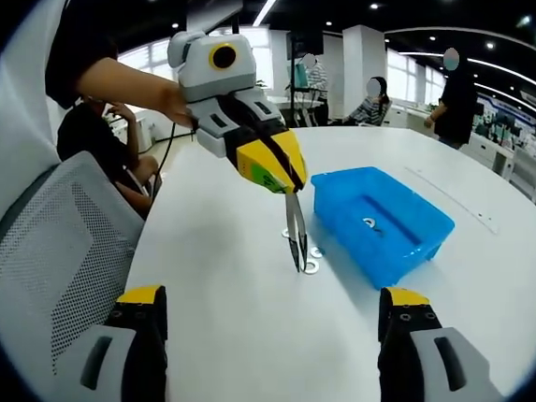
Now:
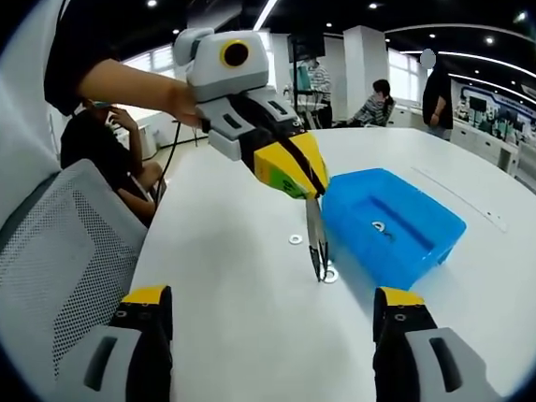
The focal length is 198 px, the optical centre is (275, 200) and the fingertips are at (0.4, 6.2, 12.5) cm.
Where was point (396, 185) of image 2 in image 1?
[388, 184]
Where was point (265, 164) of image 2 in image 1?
[247, 160]
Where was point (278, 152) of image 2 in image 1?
[259, 149]
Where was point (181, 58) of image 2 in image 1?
[173, 60]
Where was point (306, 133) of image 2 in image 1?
[288, 131]
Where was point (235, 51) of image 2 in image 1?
[223, 54]
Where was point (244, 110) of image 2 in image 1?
[231, 110]
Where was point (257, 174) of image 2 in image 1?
[240, 169]
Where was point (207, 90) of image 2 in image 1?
[196, 91]
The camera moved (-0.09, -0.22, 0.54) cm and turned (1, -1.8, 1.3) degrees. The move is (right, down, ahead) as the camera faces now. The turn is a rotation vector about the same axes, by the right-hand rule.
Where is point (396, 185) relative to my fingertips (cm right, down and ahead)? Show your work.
Match in image 1: (388, 184)
Lens distortion: too large to triangulate
Depth ≈ 25.0 cm
Right of the camera ≈ 17.6 cm
Down from the camera ≈ -2.2 cm
Offset = (right, down, depth) − fingertips = (17.6, -2.2, 25.0) − (0.4, 6.2, 12.5) = (17.2, -8.4, 12.5) cm
Between the fingers? no
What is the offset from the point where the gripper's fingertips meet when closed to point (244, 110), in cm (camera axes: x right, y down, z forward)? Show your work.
Match in image 1: (231, 110)
Lens distortion: small
Corrected for the turn = (231, 110) rotated by (-1, 1.8, -1.3) degrees = (236, 116)
Parallax in x = 236 − 244 = -8 px, too small to triangulate
Depth ≈ 16.9 cm
Right of the camera ≈ -2.9 cm
Down from the camera ≈ -8.4 cm
Offset = (right, down, depth) − fingertips = (-2.9, -8.4, 16.9) − (0.4, 6.2, 12.5) = (-3.3, -14.6, 4.4) cm
Between the fingers? no
